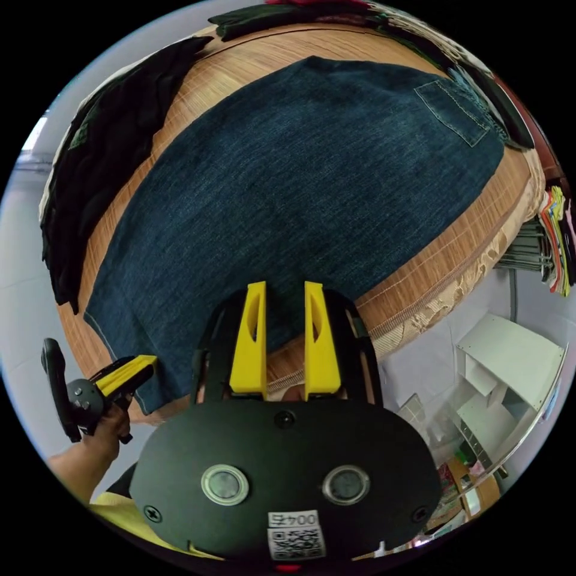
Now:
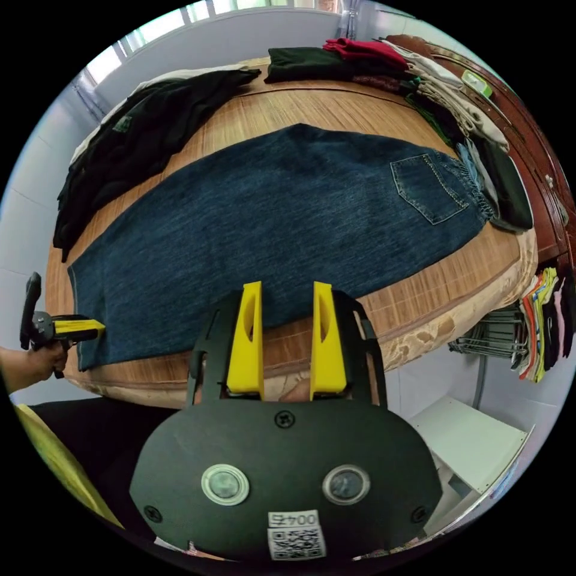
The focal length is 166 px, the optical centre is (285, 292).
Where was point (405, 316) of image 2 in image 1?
[479, 238]
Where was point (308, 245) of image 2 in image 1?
[387, 177]
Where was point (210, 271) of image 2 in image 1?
[287, 234]
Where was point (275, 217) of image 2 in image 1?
[339, 152]
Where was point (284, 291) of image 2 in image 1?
[385, 234]
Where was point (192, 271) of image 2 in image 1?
[260, 243]
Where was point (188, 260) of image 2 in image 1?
[247, 232]
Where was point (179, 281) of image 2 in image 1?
[244, 262]
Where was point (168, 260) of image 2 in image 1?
[216, 242]
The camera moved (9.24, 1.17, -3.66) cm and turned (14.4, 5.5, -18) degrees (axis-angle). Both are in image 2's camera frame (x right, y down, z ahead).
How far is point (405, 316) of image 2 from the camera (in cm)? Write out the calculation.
Same point in image 1: (479, 238)
Lens distortion: too large to triangulate
Depth by eye ≈ 18.8 cm
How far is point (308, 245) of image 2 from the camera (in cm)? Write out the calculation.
Same point in image 1: (387, 177)
Lens distortion: too large to triangulate
Depth by eye ≈ 20.2 cm
